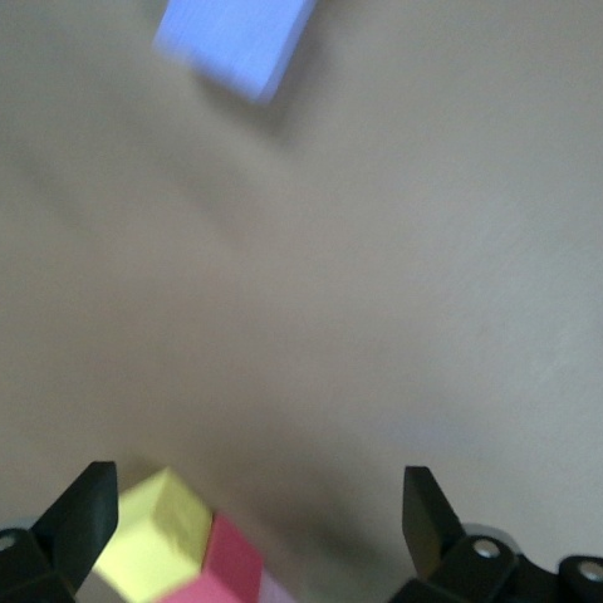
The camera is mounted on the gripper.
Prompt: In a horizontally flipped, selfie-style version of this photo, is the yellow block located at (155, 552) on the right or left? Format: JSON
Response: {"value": "right"}

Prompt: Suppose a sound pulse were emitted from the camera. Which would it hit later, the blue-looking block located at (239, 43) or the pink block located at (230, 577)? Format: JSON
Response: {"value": "the pink block"}

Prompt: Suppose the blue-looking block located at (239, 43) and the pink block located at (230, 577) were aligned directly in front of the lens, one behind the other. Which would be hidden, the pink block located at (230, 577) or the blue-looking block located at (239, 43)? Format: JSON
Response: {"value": "the pink block"}

